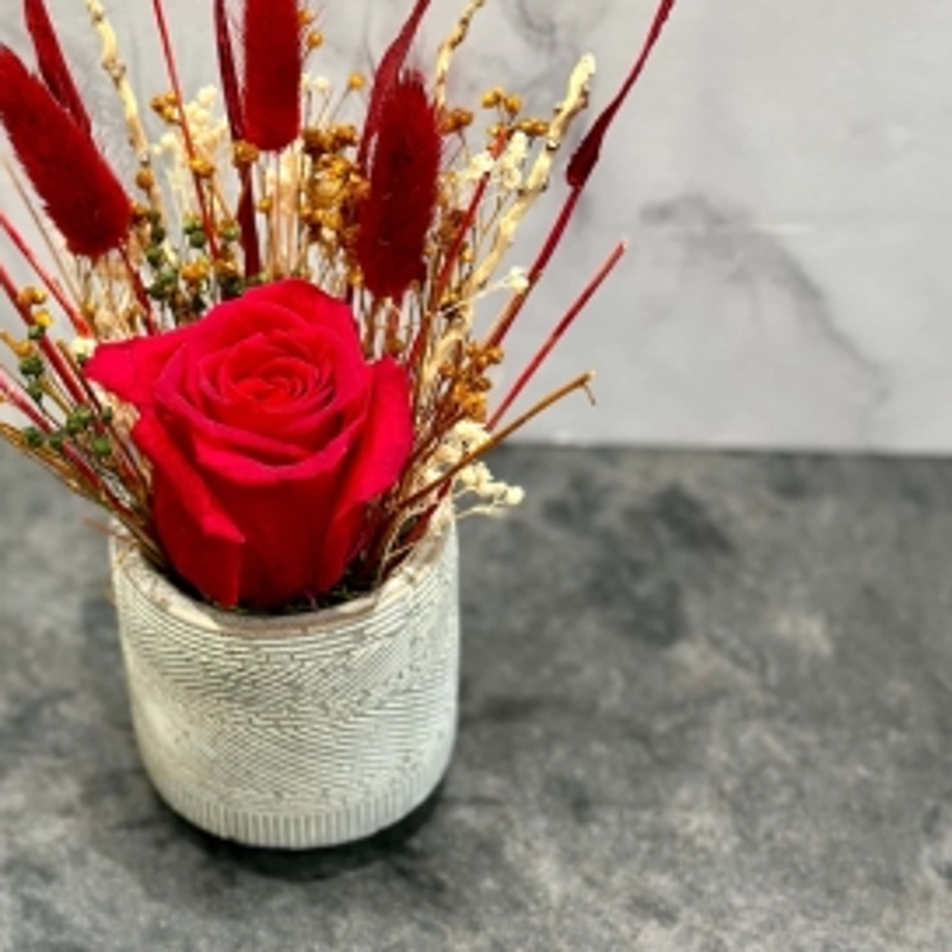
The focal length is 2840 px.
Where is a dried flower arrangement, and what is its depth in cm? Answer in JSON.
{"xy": [271, 274], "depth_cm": 65.5}
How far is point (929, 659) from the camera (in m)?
0.736
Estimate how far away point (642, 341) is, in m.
0.784
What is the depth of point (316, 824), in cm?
67.6
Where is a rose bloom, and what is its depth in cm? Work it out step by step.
Position in the image: (264, 439)
Edge pixels: (250, 292), (281, 603)
Size in pixels = √((281 − 250)² + (603 − 292)²) = 313 px
True size ≈ 6.6 cm
Distance from the camera = focal length × true size ÷ size in pixels = 2840 × 6.6 ÷ 313 = 59.9 cm
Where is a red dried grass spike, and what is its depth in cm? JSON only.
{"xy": [666, 5], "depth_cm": 59.7}
